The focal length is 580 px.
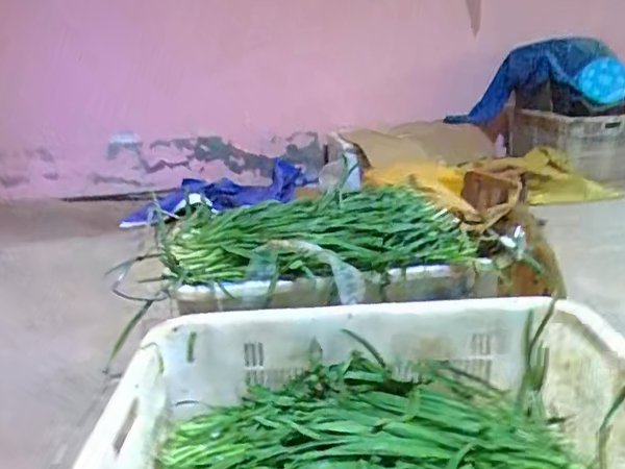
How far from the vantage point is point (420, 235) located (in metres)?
1.163

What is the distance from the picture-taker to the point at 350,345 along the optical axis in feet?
3.165

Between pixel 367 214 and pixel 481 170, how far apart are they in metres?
1.658

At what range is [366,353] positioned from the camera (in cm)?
97.1

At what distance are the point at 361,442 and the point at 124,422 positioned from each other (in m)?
0.310

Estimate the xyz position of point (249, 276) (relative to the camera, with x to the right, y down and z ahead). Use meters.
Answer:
(-0.122, 0.081, 1.115)

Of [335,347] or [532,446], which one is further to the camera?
[335,347]

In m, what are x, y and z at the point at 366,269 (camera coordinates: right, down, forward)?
(0.101, 0.066, 1.093)

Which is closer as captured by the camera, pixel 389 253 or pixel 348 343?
pixel 348 343

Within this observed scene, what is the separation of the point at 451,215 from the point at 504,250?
0.129 m

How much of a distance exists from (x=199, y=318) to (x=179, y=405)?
0.144 metres

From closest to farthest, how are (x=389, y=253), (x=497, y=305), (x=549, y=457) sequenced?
(x=549, y=457)
(x=497, y=305)
(x=389, y=253)

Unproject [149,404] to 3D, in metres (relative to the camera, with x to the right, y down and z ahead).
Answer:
(-0.233, 0.243, 0.825)

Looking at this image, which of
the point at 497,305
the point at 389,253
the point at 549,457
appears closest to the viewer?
the point at 549,457

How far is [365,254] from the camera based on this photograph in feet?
3.664

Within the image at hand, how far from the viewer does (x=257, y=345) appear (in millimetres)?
972

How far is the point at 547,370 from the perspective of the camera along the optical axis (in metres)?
0.971

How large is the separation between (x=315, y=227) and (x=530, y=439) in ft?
1.811

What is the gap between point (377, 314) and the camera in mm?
961

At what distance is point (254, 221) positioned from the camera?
1.294m

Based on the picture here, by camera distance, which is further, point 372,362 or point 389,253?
point 389,253

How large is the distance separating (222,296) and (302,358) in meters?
0.196

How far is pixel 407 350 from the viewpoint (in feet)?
3.159
